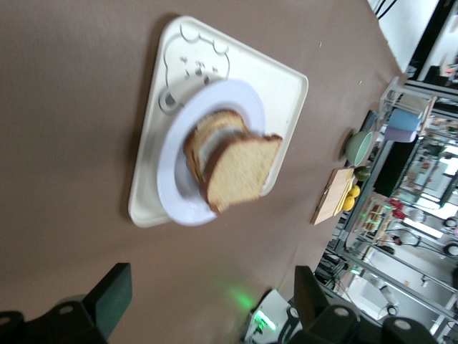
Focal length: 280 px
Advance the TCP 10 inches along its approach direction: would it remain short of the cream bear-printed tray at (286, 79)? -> yes
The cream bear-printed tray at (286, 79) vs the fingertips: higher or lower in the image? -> higher
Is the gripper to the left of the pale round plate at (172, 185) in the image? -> no
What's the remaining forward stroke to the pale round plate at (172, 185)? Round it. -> 21 centimeters
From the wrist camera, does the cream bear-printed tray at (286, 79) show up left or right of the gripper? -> right
